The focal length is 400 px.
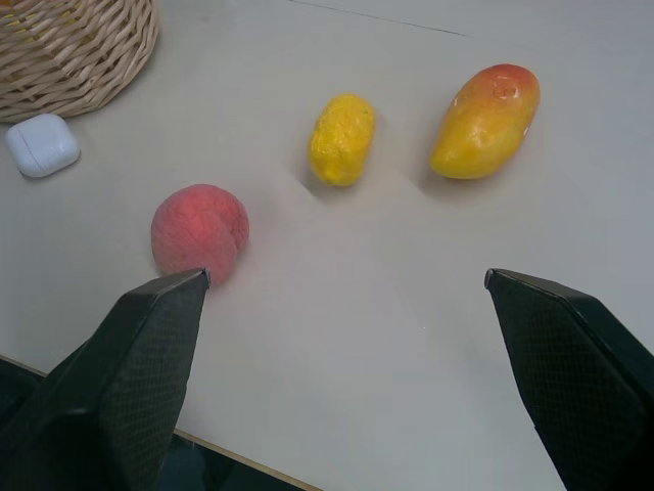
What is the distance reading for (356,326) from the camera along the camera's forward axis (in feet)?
0.84

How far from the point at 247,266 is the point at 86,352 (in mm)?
219

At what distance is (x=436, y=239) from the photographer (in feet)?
0.92

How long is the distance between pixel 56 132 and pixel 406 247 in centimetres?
29.0

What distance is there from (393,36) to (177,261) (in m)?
0.30

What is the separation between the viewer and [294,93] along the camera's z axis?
0.36 metres

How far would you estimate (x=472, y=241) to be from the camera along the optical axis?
27.8cm

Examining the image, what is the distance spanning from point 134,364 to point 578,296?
7.8 cm

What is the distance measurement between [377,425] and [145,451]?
0.19 meters

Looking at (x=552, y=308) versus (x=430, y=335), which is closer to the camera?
(x=552, y=308)

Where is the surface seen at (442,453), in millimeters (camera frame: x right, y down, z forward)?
(67, 114, 218)

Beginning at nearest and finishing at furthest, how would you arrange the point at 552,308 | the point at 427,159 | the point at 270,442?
the point at 552,308, the point at 270,442, the point at 427,159

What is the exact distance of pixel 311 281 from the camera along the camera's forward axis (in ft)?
0.90

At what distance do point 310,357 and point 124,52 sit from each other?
30.1 cm

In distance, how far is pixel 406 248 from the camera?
0.921ft

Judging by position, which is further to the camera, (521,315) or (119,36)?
(119,36)

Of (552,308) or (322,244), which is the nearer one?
(552,308)

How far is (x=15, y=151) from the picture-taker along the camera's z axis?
1.037 feet

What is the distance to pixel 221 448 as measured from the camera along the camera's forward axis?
226 mm

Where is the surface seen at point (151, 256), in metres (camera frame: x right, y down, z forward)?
(-0.120, 0.008, 0.289)

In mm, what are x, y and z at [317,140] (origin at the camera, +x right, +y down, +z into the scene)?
(-2, -71, 277)

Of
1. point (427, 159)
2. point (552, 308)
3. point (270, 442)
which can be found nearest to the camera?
point (552, 308)

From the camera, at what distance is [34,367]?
25.8 centimetres
